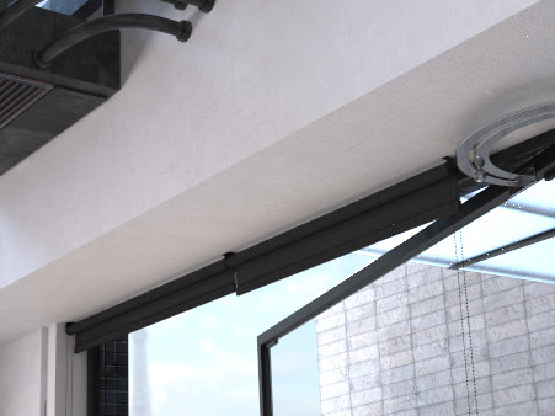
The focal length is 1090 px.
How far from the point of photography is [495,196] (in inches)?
114

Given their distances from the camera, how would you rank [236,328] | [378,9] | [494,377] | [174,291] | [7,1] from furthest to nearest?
[236,328] → [174,291] → [7,1] → [494,377] → [378,9]

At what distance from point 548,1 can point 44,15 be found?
1704 mm

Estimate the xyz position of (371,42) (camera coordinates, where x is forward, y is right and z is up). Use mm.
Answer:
(2355, 203, 359)

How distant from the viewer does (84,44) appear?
3.26 m

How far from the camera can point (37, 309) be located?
4111 millimetres

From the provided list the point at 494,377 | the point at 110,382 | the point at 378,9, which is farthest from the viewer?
the point at 110,382

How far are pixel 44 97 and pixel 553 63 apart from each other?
1652 millimetres

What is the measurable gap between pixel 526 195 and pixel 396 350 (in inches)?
34.5

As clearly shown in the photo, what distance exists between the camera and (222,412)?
42.4 metres

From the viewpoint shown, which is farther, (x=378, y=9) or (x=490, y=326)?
(x=490, y=326)

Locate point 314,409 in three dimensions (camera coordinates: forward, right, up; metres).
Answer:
(4.10, 0.14, -0.75)

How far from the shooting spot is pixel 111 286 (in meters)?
3.83

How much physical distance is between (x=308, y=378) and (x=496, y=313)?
4.68 feet

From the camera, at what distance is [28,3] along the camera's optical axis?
9.57ft

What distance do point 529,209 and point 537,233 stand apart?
72mm

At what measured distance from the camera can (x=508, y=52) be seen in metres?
2.17

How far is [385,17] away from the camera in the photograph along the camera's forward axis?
2.33 meters

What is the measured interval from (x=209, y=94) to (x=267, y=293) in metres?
41.2

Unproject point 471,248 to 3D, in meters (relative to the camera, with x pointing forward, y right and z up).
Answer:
(3.03, 0.55, -0.11)

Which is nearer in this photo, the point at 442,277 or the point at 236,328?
the point at 442,277

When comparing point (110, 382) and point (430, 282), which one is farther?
point (110, 382)

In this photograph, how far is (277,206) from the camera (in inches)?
121
